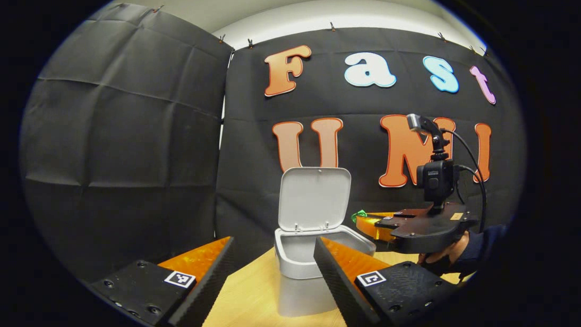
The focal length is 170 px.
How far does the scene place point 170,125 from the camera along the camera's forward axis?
11.02 inches

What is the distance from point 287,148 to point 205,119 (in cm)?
21.3

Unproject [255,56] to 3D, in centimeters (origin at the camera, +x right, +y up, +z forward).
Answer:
(-9.0, 34.5, 38.7)

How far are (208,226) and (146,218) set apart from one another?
180mm

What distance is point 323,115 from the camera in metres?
0.33

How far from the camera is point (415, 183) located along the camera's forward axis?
0.27 meters

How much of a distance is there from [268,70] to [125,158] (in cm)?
39.8

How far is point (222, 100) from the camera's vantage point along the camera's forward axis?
0.40 meters

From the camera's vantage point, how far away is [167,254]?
0.27m

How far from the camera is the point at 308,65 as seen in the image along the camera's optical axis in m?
0.34

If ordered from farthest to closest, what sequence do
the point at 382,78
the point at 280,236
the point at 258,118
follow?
the point at 258,118
the point at 382,78
the point at 280,236

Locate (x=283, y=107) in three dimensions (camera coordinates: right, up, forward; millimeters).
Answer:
(-14, 144, 363)

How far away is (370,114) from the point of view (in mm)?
302

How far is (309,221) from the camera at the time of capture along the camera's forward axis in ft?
0.71

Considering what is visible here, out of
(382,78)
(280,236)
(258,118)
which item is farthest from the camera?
(258,118)

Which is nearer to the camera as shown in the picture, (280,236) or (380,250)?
(280,236)

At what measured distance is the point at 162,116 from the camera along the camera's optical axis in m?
0.26

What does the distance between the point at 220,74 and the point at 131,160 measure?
1.116ft

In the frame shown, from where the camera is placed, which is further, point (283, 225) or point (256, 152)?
point (256, 152)

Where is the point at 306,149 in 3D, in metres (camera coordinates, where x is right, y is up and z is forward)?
(0.034, 0.034, 0.351)

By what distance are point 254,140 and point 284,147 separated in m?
0.08

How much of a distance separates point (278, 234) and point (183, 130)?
0.31m

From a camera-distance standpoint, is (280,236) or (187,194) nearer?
(280,236)
